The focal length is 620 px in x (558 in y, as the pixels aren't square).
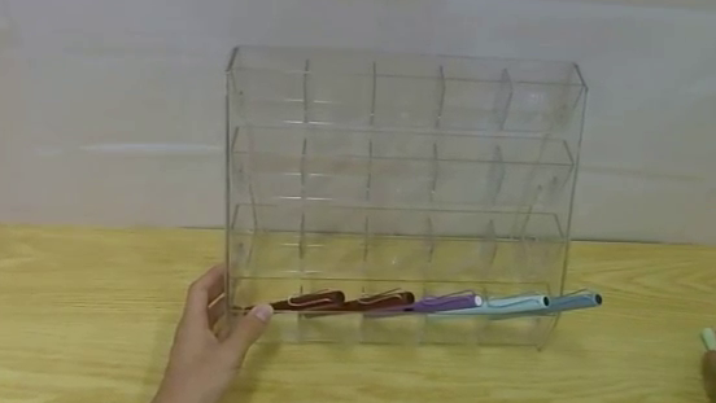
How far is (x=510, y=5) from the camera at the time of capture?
1.677 ft

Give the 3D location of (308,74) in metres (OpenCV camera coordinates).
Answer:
(-0.043, -0.124, 0.542)

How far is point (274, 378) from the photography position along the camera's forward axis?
0.577 metres

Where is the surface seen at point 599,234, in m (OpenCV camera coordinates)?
(0.281, 0.043, 0.704)

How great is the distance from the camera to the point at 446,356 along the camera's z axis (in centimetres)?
60.1

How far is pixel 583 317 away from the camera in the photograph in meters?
0.633

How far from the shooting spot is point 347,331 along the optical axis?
605 millimetres

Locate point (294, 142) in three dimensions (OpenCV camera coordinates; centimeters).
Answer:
(-6.1, -6.4, 60.5)

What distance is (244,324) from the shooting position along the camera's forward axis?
538 millimetres

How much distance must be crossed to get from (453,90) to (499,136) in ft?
0.267

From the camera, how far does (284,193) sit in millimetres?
651

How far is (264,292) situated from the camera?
0.647 m

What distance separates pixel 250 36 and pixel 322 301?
0.257 m

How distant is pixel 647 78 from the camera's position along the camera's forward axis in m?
0.559
